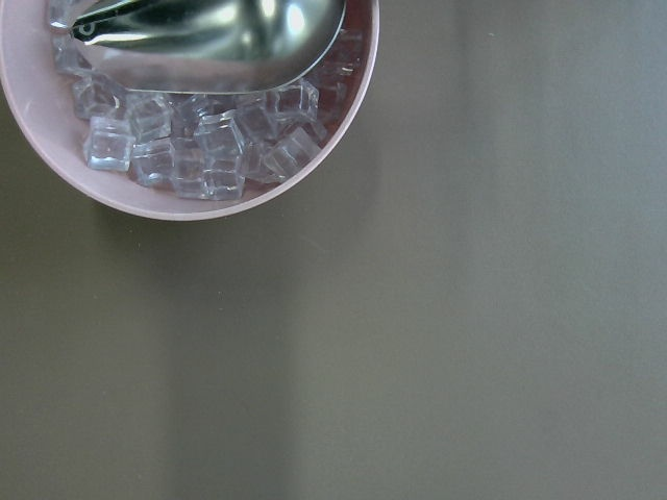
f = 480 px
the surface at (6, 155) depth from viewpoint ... 35.1 cm.
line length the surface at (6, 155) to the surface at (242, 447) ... 27.3 cm.
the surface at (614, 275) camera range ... 33.2 cm.
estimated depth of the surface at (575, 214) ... 33.3 cm.
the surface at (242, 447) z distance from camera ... 34.2 cm.
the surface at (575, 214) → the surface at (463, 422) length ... 16.4 cm.
